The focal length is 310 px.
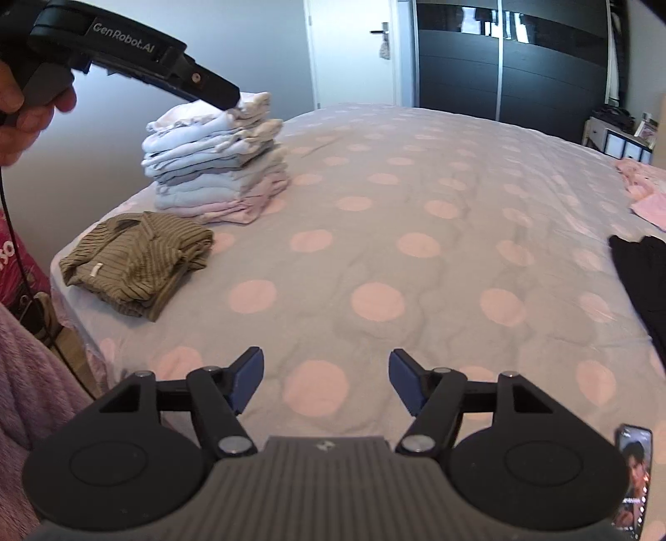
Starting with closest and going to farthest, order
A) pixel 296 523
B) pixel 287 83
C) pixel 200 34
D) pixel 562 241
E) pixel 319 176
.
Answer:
1. pixel 296 523
2. pixel 562 241
3. pixel 319 176
4. pixel 200 34
5. pixel 287 83

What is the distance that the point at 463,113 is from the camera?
207.3cm

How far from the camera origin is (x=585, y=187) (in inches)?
27.55

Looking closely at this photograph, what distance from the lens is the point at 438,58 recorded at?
189.0cm

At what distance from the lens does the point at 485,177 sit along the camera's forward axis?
2.393 feet

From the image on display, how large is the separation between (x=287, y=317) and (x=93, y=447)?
1.218 ft

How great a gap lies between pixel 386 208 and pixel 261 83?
2065 millimetres

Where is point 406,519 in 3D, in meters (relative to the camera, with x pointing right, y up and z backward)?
(0.012, -0.037, -0.037)

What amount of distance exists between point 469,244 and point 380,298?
0.698 ft

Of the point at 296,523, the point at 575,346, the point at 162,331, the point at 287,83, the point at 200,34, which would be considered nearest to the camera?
the point at 296,523

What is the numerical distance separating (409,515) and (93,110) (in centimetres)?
188.2

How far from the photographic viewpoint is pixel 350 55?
2.18 m

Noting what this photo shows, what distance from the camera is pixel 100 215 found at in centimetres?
138.3

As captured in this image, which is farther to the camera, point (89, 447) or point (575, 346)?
point (575, 346)

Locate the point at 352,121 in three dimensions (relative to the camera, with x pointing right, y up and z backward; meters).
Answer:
(0.104, 0.688, -1.238)

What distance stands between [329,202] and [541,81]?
221.1cm

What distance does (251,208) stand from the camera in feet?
2.00

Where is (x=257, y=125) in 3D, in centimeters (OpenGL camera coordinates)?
(-14.7, 31.9, -58.3)

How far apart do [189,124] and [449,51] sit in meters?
2.28

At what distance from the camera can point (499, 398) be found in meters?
0.07

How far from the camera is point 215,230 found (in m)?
0.60

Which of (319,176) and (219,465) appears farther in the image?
(319,176)

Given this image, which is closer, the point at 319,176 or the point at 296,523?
the point at 296,523
